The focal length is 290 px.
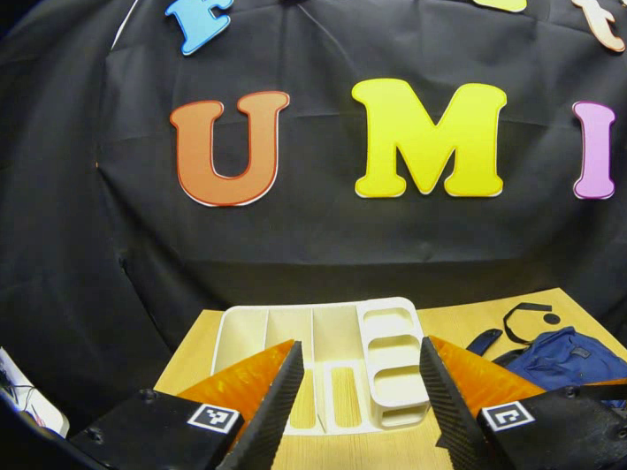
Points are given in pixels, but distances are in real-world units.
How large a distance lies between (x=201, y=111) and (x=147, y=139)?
0.544 ft

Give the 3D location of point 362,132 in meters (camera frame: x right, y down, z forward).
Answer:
(0.092, -0.236, 0.524)

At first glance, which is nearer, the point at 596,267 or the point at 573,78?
the point at 573,78

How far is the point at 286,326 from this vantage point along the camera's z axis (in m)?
0.479

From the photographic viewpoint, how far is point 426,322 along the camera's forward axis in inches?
24.43

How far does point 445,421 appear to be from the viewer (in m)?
0.074

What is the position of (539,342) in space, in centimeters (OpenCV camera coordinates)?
(41.8, 24.6, 36.8)

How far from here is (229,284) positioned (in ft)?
2.302

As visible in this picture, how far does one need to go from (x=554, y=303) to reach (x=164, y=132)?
115.3 cm

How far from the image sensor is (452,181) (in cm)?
53.0

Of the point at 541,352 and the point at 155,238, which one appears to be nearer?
the point at 541,352

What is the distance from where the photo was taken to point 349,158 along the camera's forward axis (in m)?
0.547

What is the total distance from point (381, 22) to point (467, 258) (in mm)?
670

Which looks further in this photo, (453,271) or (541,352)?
(453,271)

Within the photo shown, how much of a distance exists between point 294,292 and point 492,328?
50.4cm

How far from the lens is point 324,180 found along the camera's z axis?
0.570 meters

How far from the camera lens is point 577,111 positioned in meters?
0.369

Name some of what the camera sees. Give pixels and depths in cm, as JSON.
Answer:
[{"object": "white bookshelf", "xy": [332, 346], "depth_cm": 50.0}]
